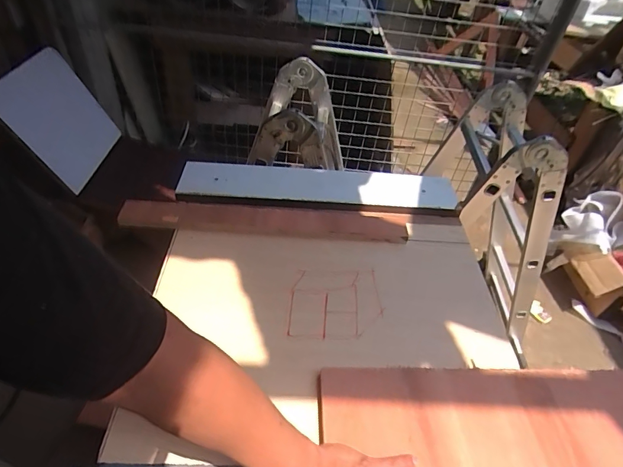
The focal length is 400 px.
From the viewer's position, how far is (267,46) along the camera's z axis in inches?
63.91

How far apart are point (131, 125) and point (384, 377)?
2.060m

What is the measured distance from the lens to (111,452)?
48.1 centimetres

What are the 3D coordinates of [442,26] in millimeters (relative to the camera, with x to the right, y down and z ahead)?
(540, -854, 1657)

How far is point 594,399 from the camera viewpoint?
1.816 feet

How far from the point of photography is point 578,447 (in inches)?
20.01

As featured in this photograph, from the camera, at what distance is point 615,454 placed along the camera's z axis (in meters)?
0.507

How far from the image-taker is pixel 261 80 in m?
1.701

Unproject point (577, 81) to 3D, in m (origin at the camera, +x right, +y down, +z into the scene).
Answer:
(1.414, -0.809, 2.131)

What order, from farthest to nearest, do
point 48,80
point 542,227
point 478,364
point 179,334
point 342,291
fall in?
point 48,80 > point 542,227 > point 342,291 > point 478,364 > point 179,334

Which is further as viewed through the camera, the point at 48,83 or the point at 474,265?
the point at 48,83

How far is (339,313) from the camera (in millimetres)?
660

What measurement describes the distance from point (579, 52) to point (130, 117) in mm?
2418

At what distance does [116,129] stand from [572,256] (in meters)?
2.153

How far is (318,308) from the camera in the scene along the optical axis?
652 mm

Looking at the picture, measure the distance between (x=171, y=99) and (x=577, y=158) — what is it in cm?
212.3

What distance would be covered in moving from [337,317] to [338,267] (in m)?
0.106

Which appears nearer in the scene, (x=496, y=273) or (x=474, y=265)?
(x=474, y=265)

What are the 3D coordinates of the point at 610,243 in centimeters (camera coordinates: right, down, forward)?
(126.9, 4.4, 170.5)

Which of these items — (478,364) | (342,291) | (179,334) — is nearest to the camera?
(179,334)

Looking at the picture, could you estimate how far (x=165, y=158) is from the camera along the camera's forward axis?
2217 millimetres

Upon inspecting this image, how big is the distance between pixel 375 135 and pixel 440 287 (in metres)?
1.259
